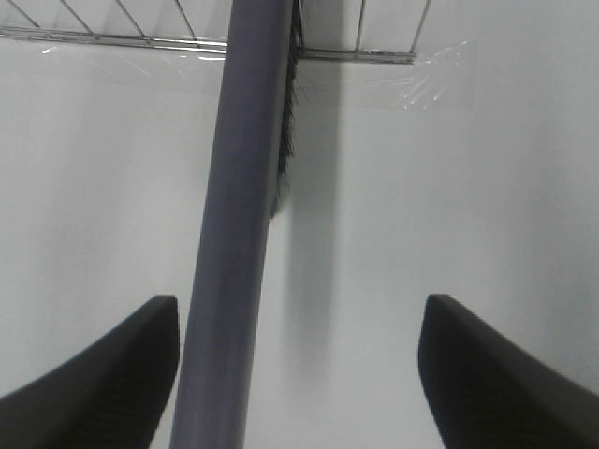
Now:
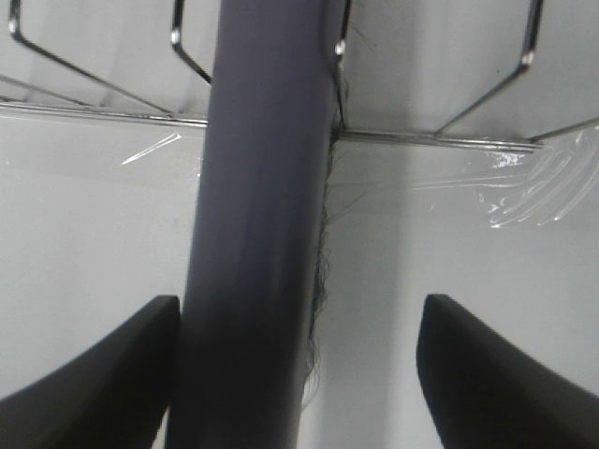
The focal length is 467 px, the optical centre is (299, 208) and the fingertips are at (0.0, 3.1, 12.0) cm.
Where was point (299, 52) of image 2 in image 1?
out of view
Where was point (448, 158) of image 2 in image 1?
[364, 68]
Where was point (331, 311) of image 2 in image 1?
[297, 169]
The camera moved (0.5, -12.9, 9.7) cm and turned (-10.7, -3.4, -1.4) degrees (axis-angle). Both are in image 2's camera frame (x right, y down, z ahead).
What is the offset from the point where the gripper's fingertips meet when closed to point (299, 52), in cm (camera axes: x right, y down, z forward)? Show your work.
Same point in image 1: out of view, so can't triangulate
Depth ≈ 10.5 cm
Right of the camera = (x - centre x) · depth / focal length = (299 - 299) · 10.5 / 467 = 0.0 cm
Down from the camera = (y - centre y) · depth / focal length = (52 - 208) · 10.5 / 467 = -3.5 cm
Offset = (right, down, depth) - fingertips = (0.0, -3.5, 10.5) - (0.0, 3.1, 12.0) = (0.0, -6.6, -1.5) cm
If I closed now, would that point be between the fingertips? no
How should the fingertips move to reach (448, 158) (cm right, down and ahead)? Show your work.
Same point in image 1: (364, 68)
Lens distortion: small
Corrected for the turn = (364, 68) rotated by (10.7, 3.4, 1.4) degrees = (404, -34)
Shift in y = -34 - 158 = -192 px
Pixels from centre = -34 - 208 = -242 px
Depth = (focal length · move down - pixels from centre · move ahead) / shift = (467 · (-12.9) - (-242) · 9.7) / (-192) = (-6024.3 - (-2347.4)) / (-192) = -3676.9 / (-192) = 19.2 cm
Right of the camera = (x - centre x) · depth / focal length = (448 - 299) · 19.2 / 467 = 6.1 cm
Down from the camera = (y - centre y) · depth / focal length = (158 - 208) · 19.2 / 467 = -2.1 cm
Offset = (right, down, depth) - fingertips = (6.1, -2.1, 19.2) - (0.0, 3.1, 12.0) = (6.1, -5.2, 7.2) cm
If I closed now, would that point be between the fingertips? no
